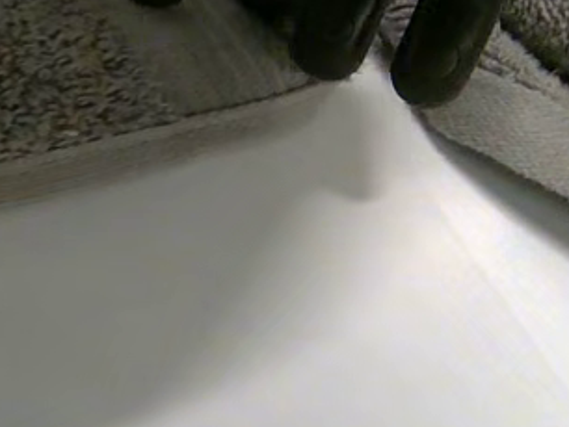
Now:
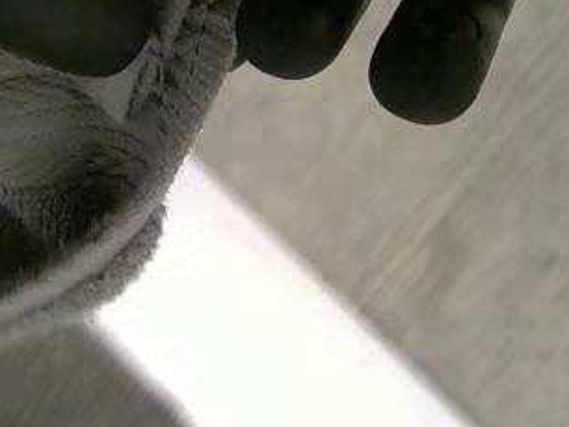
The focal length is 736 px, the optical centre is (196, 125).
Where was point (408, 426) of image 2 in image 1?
out of view
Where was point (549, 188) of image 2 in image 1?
out of view
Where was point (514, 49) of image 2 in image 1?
out of view
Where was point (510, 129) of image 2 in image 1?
out of view
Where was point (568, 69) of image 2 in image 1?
out of view
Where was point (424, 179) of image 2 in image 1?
out of view
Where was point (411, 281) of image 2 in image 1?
out of view
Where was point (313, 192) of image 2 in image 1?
out of view
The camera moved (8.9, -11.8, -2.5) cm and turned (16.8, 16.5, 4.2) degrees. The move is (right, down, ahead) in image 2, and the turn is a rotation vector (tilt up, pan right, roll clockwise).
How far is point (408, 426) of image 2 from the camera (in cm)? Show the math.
Same point in image 1: out of view, so can't triangulate
Estimated depth ~ 55.5 cm
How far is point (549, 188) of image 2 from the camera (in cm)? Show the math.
Same point in image 1: out of view, so can't triangulate
Estimated depth ~ 60.8 cm
